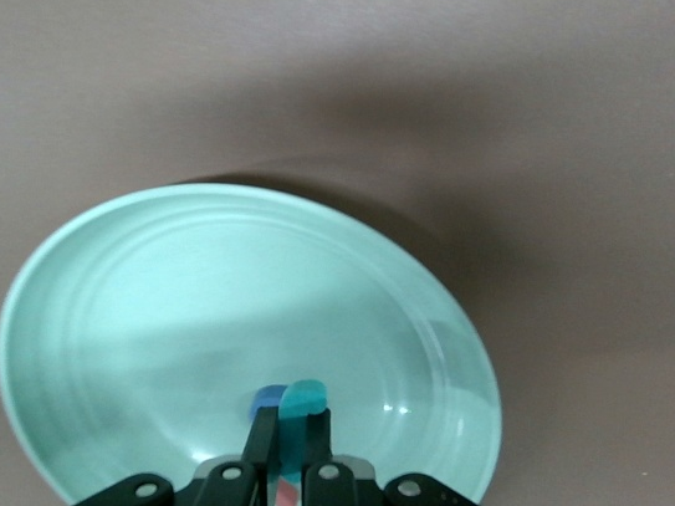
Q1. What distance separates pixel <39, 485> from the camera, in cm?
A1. 25.0cm

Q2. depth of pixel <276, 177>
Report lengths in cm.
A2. 17.2cm

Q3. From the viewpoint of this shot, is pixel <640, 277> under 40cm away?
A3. yes

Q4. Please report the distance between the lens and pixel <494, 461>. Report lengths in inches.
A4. 7.2in

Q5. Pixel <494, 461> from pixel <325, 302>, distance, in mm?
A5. 87mm

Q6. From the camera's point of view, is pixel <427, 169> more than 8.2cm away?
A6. yes

